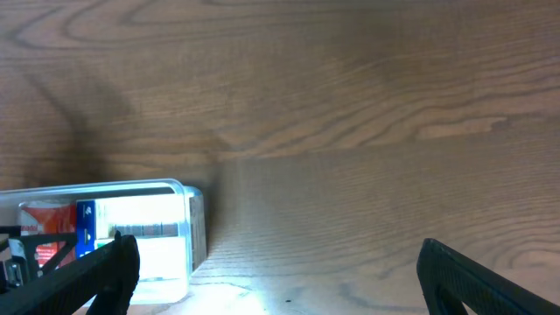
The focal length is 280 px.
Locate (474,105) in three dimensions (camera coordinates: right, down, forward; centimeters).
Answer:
(26.6, -6.9, 38.0)

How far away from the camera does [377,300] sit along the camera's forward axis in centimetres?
36.9

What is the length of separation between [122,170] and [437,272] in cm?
44.0

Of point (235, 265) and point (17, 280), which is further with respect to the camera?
point (235, 265)

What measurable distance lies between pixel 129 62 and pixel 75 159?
0.563 ft

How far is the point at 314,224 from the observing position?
387 millimetres

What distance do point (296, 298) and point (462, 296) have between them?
1.131ft

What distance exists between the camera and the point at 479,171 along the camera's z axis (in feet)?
1.218

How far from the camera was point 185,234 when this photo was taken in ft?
1.080

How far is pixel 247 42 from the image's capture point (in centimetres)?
42.2

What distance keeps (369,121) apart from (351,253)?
181mm

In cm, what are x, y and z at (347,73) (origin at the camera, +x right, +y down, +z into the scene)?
(10.0, -11.8, 40.2)

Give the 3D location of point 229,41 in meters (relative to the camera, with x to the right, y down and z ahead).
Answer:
(-0.072, -0.172, 0.425)

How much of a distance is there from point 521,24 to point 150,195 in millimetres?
566

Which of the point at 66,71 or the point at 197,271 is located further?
the point at 66,71

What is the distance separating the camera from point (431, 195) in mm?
375

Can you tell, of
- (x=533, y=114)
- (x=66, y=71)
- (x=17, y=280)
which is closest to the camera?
(x=17, y=280)

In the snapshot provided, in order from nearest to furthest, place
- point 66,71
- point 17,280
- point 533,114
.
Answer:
1. point 17,280
2. point 533,114
3. point 66,71

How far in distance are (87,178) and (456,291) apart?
1.602ft

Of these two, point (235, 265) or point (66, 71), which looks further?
point (66, 71)

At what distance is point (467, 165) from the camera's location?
373 millimetres

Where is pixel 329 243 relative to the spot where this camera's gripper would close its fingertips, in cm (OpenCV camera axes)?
(7.0, 8.3, 28.8)

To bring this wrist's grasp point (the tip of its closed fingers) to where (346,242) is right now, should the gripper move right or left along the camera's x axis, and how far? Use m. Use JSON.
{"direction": "right", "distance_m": 0.093}

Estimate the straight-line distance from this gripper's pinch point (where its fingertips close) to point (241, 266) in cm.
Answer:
32.4

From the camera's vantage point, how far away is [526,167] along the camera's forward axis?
0.366m

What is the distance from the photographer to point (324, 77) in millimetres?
405

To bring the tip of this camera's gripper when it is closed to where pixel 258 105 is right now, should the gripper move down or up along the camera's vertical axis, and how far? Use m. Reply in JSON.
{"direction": "up", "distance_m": 0.108}
